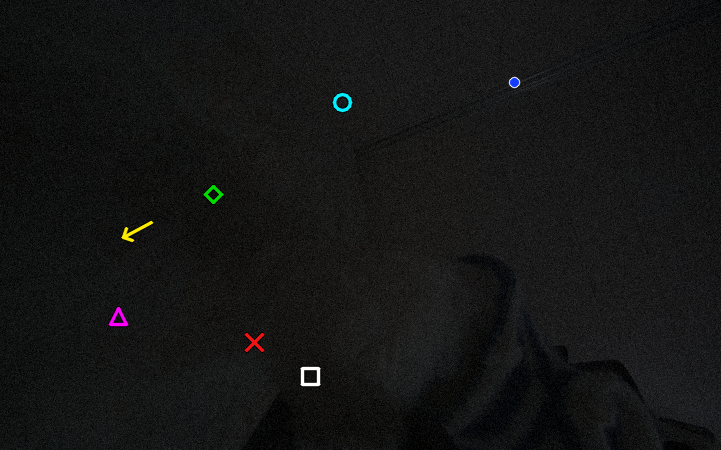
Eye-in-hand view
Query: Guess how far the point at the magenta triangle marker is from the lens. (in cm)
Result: 20.4 centimeters
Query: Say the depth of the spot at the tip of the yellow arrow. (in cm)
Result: 21.9 centimeters
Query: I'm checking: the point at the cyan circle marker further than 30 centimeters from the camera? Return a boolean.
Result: True
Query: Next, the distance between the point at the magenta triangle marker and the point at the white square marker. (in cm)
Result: 21.9 centimeters
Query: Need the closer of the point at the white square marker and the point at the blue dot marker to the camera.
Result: The point at the white square marker
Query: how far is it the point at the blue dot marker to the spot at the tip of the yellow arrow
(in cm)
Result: 95.3 centimeters
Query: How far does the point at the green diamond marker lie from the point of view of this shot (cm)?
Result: 31.4 centimeters
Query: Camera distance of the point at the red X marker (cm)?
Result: 32.5 centimeters
